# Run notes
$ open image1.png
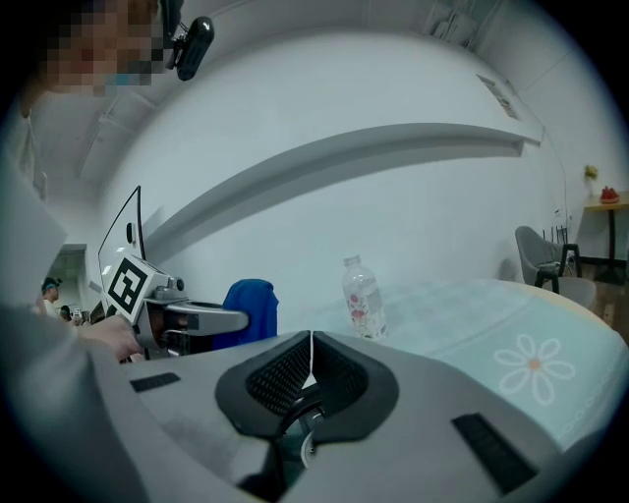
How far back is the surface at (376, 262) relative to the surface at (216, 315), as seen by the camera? approx. 21.7 inches
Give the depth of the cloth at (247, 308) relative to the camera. approx. 7.0 inches
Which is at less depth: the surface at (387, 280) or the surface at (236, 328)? the surface at (236, 328)
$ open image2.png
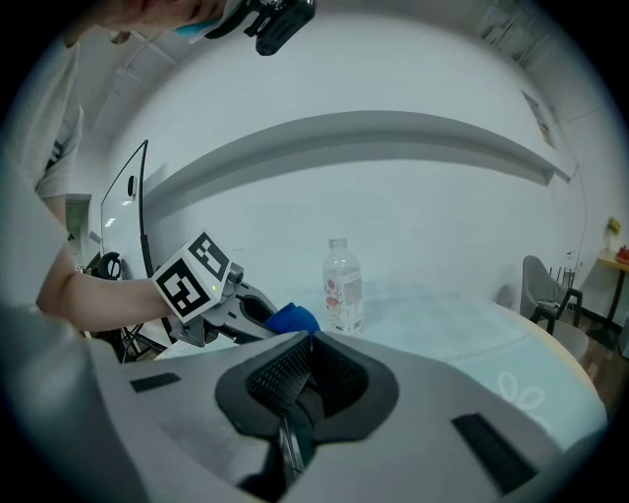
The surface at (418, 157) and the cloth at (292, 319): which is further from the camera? the surface at (418, 157)
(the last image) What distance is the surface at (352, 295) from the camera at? approx. 11.7 inches
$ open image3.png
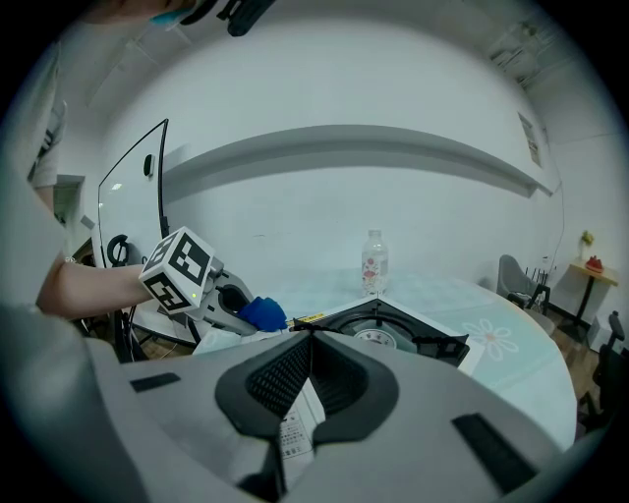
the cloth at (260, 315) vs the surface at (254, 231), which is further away the surface at (254, 231)
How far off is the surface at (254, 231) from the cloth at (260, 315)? approx. 27.4 inches
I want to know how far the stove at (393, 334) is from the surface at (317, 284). approx. 18.6 inches
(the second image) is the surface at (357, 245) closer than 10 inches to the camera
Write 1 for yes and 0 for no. 0
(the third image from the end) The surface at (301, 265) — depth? approx. 29.1 inches
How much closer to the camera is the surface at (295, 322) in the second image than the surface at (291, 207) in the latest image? 23.1 inches
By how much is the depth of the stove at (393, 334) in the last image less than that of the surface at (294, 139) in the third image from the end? 13.7 inches
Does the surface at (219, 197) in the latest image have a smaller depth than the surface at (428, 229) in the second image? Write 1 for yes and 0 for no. 0
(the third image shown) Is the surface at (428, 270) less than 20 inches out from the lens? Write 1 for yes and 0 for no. 0
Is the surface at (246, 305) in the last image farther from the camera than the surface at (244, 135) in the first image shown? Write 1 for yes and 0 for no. 0
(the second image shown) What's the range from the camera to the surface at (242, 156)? approx. 25.6 inches
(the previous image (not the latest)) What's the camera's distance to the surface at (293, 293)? approx. 26.7 inches
